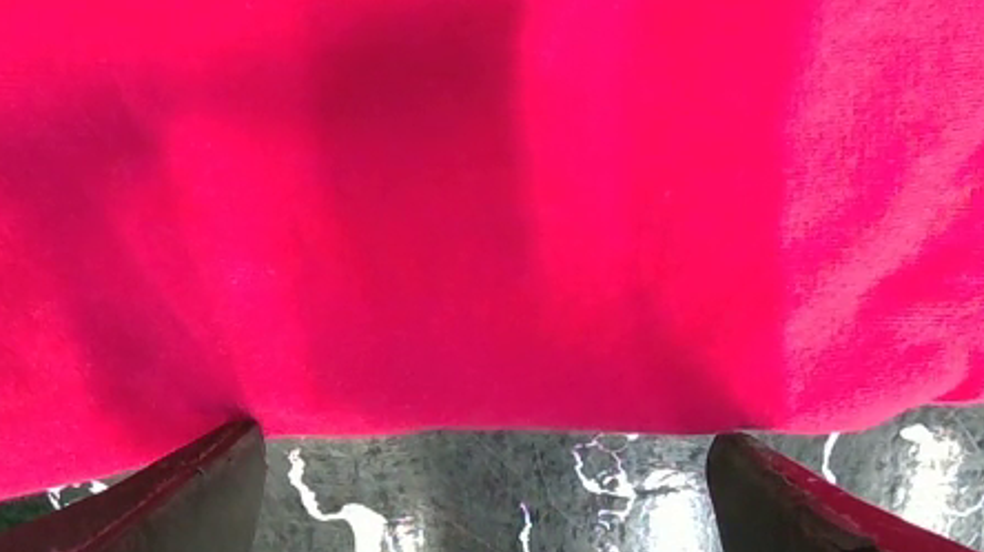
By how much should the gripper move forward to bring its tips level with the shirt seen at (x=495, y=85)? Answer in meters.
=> 0.016 meters
